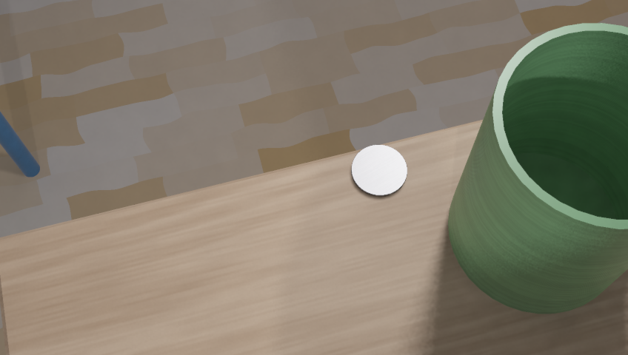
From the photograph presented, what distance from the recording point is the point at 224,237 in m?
0.35

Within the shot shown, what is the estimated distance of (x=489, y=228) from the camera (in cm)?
29.1

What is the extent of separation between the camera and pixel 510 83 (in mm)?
279

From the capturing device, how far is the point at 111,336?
32.8cm

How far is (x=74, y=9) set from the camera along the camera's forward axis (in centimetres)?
146.3

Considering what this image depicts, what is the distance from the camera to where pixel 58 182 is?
132.5cm

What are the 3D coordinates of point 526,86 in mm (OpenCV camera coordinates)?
(77, -33, 297)

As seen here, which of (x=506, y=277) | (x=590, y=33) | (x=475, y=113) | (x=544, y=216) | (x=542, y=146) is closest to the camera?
(x=544, y=216)

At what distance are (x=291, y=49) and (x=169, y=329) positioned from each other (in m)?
1.14

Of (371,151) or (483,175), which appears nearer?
(483,175)

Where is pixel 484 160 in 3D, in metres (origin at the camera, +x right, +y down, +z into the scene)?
(0.057, -0.006, 0.274)

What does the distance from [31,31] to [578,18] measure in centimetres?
96.4

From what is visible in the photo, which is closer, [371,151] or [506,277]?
[506,277]

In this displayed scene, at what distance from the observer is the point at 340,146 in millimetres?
1350

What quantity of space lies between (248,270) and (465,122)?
3.522ft

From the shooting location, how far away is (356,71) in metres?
1.41

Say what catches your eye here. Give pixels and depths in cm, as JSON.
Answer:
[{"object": "coin", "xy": [379, 170], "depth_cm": 35.6}]

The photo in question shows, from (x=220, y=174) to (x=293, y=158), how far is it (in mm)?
122
